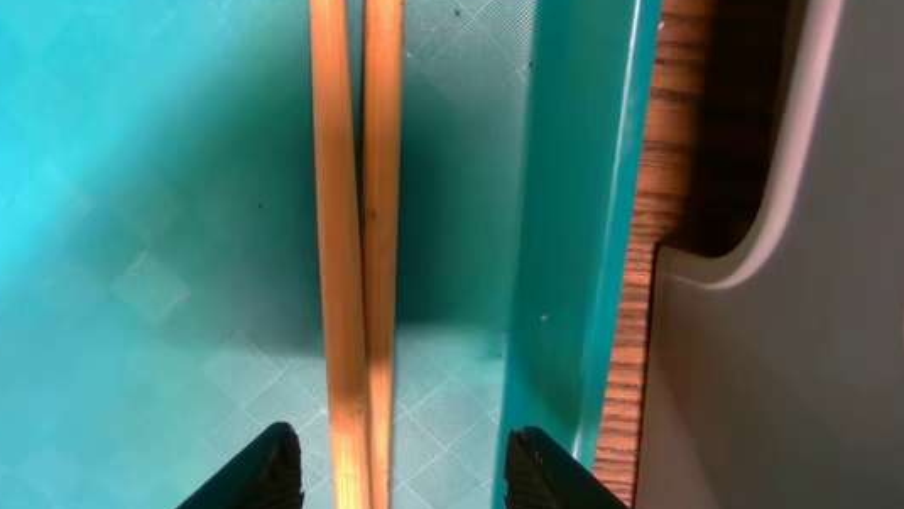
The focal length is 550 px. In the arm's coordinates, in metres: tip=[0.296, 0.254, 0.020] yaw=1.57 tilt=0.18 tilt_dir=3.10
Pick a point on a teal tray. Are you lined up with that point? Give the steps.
Teal tray: at (93, 300)
Spot straight below the gripper: (401, 396)
Gap right in the picture ~ -0.064 m
Gap up in the picture ~ 0.020 m
Picture right, in the arm's axes = (cos(yaw), sin(yaw)) = (cos(1.57), sin(1.57)) = (0.001, 1.000)
Picture up, in the arm's axes = (-sin(yaw), cos(yaw)) = (-1.000, 0.001)
Move = gap right * picture right + gap up * picture up = -0.064 * (0.001, 1.000) + 0.020 * (-1.000, 0.001) = (-0.020, -0.064) m
Goal = tip + move = (0.296, 0.254) + (-0.020, -0.064) = (0.276, 0.190) m
Length of the move = sqrt((-0.020)**2 + (-0.064)**2) = 0.067 m
Lined up (within 0.02 m)? 0.067 >= 0.02, so no
